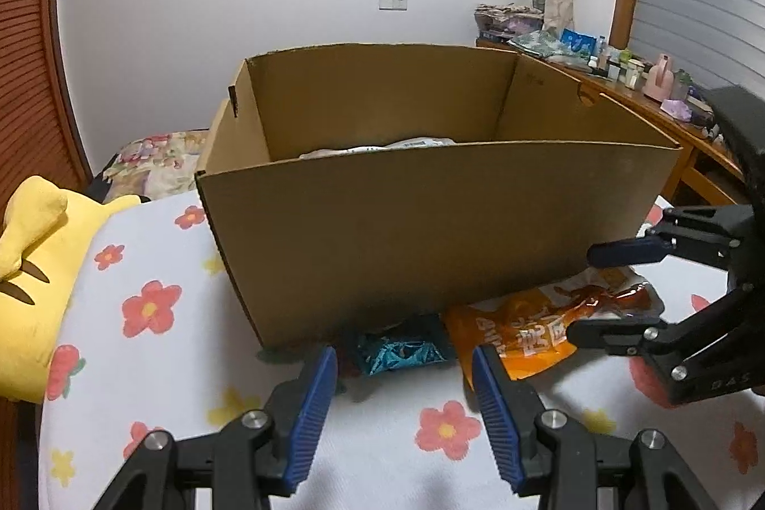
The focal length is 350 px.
With the wooden sideboard near column 660, row 118 as the reference, the orange snack packet near column 527, row 329 lies to the left in the picture.
As the camera sees it, getting the wooden sideboard near column 660, row 118 to the open cardboard box near column 437, row 233 takes a move of 92.8 centimetres to the left, 52.3 centimetres down and 79.3 centimetres back.
Horizontally in the image, the teal snack packet near column 400, row 353 is, relative to the orange snack packet near column 527, row 329, to the left.
Distance to the camera of the orange snack packet near column 527, row 329, compared with the wooden sideboard near column 660, row 118: closer.
The teal snack packet near column 400, row 353 is the target; the vertical direction the wooden sideboard near column 660, row 118 needs to travel in the image is down.
Along the image's vertical axis, the orange snack packet near column 527, row 329 is displaced from the wooden sideboard near column 660, row 118 in this direction: down.
versus the wooden sideboard near column 660, row 118, the teal snack packet near column 400, row 353 in camera depth: closer
